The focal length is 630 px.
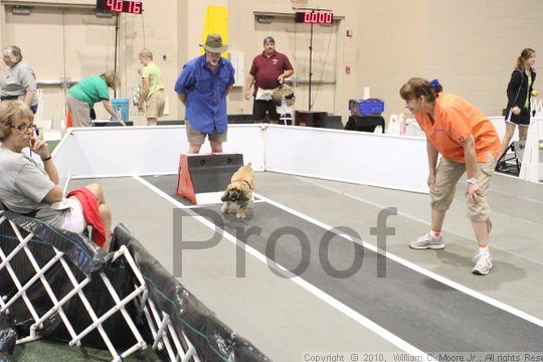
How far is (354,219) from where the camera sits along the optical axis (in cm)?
595

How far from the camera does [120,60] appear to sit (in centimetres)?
1205

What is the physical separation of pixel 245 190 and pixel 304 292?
5.74 feet

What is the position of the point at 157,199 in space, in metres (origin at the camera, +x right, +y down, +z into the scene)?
(-1.19, 0.19, 6.58)

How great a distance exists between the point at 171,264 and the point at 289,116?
676 cm

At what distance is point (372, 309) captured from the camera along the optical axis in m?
3.87

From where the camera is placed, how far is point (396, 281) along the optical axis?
4359 millimetres

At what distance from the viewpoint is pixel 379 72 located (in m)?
13.5

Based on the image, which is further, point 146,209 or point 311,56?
point 311,56

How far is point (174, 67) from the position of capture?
1246 cm

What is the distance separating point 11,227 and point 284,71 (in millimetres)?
6547

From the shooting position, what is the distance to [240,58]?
41.8 feet

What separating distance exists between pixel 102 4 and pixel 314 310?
8.73 metres

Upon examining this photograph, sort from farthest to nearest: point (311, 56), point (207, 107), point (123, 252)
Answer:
point (311, 56)
point (207, 107)
point (123, 252)

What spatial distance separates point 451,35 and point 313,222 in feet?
27.0

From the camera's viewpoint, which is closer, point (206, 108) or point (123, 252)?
point (123, 252)

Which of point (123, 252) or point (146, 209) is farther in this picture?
point (146, 209)

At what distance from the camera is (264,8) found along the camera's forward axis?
1306 centimetres

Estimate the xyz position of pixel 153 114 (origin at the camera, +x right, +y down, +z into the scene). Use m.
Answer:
(-1.93, -1.09, 10.34)

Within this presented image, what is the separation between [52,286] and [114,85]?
5171mm

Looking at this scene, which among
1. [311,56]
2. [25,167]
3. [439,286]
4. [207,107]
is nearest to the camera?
[25,167]

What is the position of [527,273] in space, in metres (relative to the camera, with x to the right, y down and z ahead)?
(1.88, 0.68, 4.63)

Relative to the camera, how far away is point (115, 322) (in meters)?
3.17
